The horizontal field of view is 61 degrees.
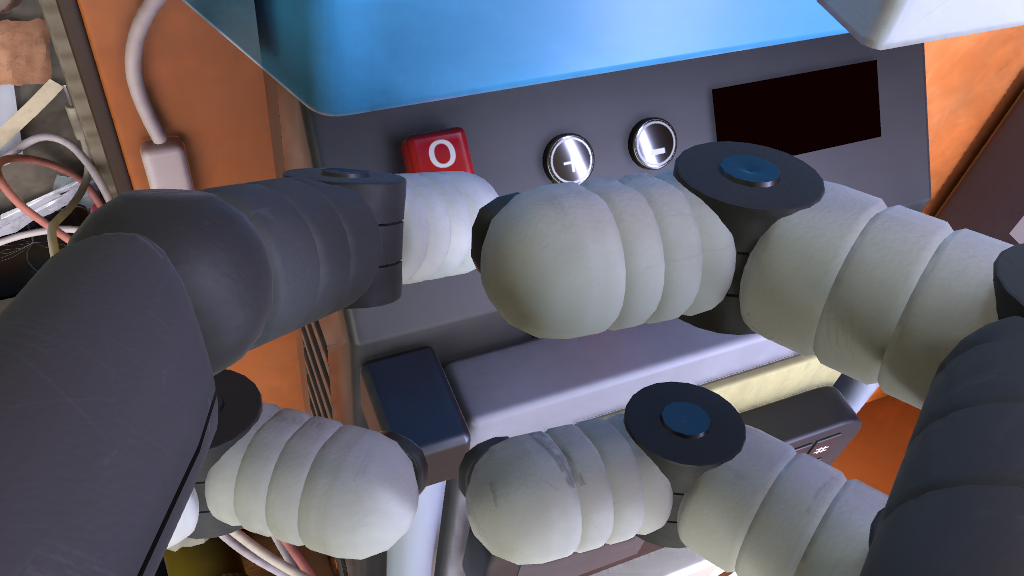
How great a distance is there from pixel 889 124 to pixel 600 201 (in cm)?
15.0

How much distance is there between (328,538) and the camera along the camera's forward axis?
105mm

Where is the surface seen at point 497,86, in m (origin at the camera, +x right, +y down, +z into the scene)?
(-0.002, -0.032, 0.137)

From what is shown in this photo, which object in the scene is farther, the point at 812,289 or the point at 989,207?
the point at 989,207

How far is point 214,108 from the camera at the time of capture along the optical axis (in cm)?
20.8

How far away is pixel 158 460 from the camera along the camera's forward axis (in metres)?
0.061

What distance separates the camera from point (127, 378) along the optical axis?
6.2 cm

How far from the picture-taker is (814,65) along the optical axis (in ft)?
0.650

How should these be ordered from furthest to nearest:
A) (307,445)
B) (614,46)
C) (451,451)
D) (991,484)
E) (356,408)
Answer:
1. (356,408)
2. (451,451)
3. (614,46)
4. (307,445)
5. (991,484)

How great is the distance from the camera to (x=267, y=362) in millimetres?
292

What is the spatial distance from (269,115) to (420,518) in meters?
0.100

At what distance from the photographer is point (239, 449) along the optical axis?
0.108m

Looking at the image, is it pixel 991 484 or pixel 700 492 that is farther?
pixel 700 492

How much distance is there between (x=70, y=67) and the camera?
400 millimetres

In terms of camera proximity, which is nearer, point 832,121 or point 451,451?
point 451,451

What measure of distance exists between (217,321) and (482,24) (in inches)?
2.64

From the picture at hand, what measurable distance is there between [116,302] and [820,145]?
17.2cm

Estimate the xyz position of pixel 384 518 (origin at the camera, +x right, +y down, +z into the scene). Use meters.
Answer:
(-0.015, 0.028, 0.105)

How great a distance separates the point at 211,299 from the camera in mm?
77

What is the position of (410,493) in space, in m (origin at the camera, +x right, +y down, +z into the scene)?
(-0.013, 0.026, 0.109)

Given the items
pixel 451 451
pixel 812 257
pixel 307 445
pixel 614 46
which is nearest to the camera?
pixel 812 257

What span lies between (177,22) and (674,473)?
0.481 feet

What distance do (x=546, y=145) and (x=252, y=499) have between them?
9.8cm
